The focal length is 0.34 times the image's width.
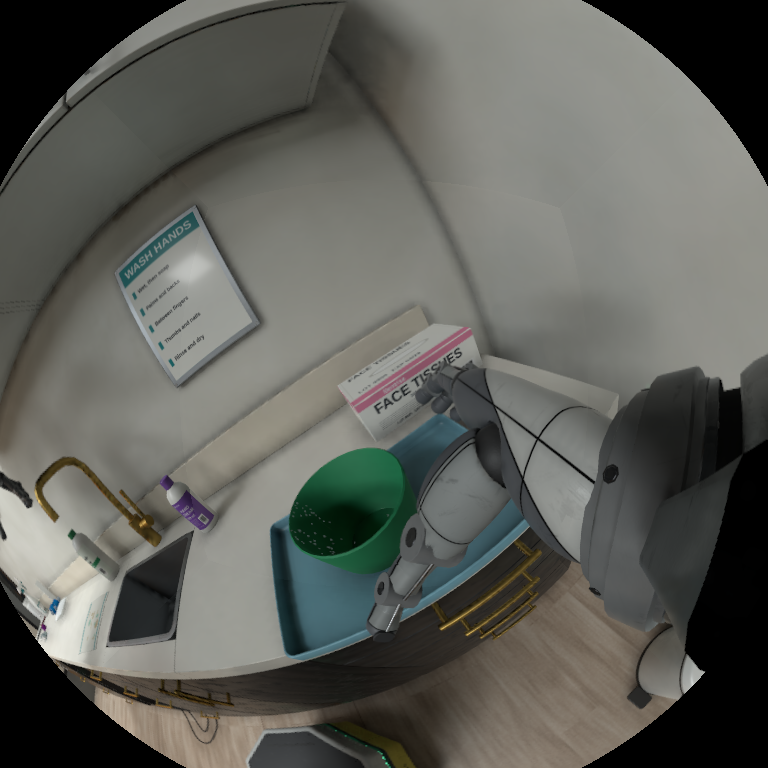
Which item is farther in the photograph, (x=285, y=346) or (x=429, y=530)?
(x=285, y=346)

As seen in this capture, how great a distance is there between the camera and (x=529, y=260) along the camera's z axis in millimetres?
397

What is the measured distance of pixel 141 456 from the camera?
401mm

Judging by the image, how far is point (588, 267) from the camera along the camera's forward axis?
11.62 inches

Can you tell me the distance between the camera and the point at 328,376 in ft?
1.681

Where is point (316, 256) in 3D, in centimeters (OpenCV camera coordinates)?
(-13.2, -25.0, 45.6)

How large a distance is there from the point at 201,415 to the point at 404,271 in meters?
0.532

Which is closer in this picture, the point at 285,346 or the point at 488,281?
the point at 285,346

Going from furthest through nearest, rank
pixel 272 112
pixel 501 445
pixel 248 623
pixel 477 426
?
pixel 272 112, pixel 248 623, pixel 477 426, pixel 501 445

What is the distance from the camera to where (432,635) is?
0.884 feet

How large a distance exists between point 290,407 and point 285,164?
51.2 centimetres

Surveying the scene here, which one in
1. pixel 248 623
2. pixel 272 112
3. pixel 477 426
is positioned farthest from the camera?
pixel 272 112

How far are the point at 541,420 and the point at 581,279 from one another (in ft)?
1.397

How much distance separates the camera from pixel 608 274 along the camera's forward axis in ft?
0.879

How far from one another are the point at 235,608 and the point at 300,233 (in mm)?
619

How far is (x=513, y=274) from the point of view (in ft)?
1.495

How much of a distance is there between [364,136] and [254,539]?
2.668 feet

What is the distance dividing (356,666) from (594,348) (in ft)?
2.272

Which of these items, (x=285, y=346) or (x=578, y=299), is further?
(x=285, y=346)

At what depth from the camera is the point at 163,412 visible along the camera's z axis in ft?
1.342

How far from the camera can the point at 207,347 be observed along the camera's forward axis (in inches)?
16.21

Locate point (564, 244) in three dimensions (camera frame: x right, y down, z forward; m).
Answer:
(0.294, -0.227, 0.310)

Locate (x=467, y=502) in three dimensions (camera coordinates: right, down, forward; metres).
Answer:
(0.028, 0.039, 0.077)
